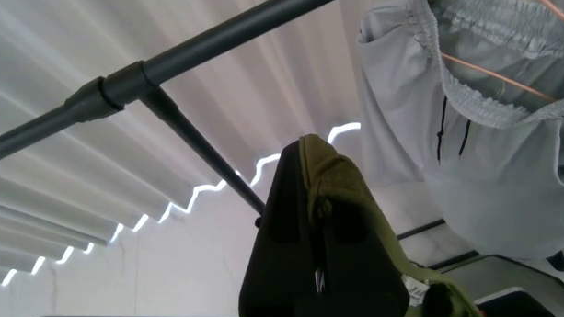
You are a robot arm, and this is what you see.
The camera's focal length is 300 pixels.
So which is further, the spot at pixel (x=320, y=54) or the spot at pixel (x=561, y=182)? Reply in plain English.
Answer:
In this photo, of the spot at pixel (x=320, y=54) and the spot at pixel (x=561, y=182), the more distant one is the spot at pixel (x=320, y=54).
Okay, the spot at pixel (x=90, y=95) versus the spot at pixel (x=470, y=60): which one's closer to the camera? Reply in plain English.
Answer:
Of the spot at pixel (x=90, y=95) and the spot at pixel (x=470, y=60), the one in front from the camera's view is the spot at pixel (x=90, y=95).
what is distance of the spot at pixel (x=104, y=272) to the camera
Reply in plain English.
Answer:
The estimated depth of the spot at pixel (x=104, y=272) from the camera is 153.6 cm.
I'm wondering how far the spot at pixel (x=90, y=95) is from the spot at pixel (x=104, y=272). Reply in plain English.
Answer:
The real-world distance between the spot at pixel (x=104, y=272) and the spot at pixel (x=90, y=95) is approximately 161.9 cm.
